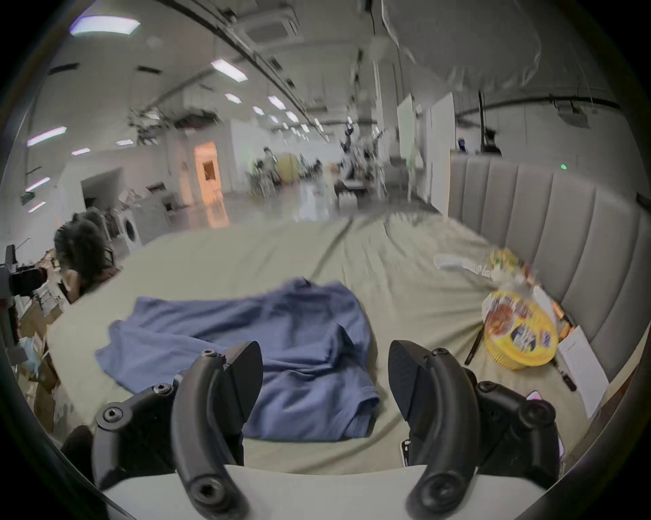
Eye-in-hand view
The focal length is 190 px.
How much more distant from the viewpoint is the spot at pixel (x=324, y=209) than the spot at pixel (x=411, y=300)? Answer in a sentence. Measured from the camera, the spot at pixel (x=324, y=209) sits behind the spot at pixel (x=411, y=300) by 117.5 in.
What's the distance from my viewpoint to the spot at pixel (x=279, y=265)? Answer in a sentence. Measured from the camera, the spot at pixel (x=279, y=265) is 23.1 in away.
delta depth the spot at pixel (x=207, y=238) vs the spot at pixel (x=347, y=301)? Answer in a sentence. The depth of the spot at pixel (x=207, y=238) exceeds that of the spot at pixel (x=347, y=301) by 19.4 in.
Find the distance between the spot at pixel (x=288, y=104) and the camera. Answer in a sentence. The estimated depth of the spot at pixel (x=288, y=104) from the camera is 216.8 in.
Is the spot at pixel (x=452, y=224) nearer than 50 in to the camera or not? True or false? True
